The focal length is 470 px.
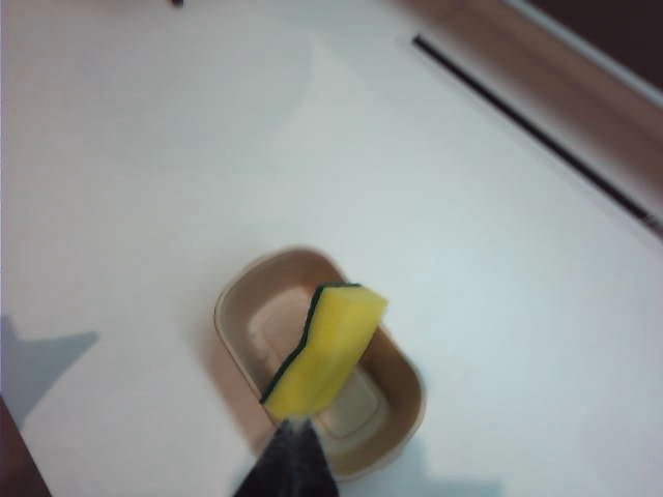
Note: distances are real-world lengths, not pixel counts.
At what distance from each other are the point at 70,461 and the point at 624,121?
0.622 meters

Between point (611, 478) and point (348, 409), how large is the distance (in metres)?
0.210

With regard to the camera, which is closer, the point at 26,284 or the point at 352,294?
the point at 352,294

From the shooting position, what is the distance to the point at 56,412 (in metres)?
0.409

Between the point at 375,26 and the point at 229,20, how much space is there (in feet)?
0.613

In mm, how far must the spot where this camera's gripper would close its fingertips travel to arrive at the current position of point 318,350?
234

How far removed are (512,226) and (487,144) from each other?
99mm

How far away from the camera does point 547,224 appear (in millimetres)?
460

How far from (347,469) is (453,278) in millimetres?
194

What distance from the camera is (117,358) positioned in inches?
16.81

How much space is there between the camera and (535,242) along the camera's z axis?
453 mm

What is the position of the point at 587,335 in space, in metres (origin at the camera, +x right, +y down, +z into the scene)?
(0.219, 0.078, 0.413)

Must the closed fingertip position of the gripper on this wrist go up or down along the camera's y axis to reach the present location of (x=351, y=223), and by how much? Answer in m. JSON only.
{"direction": "up", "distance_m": 0.061}

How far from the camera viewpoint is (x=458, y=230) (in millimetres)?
463

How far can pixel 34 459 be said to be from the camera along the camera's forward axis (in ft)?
1.288

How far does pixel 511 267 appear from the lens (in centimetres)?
44.4

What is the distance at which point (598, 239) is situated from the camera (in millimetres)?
451

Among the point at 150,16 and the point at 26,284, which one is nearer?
the point at 26,284

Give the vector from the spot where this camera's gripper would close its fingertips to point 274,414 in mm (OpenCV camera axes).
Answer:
(-37, 84, 247)

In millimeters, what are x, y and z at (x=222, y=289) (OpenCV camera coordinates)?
(-110, 41, 450)

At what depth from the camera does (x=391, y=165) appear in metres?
0.500

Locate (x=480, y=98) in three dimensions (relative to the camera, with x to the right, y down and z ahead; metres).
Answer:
(0.160, -0.166, 0.529)

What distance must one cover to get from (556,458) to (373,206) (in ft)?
0.888

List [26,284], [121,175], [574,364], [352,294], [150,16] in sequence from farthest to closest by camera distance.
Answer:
[150,16] > [121,175] > [26,284] > [574,364] > [352,294]

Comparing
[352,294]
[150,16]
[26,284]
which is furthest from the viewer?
[150,16]

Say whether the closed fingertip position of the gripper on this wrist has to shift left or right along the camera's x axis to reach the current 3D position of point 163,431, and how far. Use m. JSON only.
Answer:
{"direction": "left", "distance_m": 0.138}

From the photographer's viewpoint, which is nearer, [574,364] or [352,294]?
[352,294]
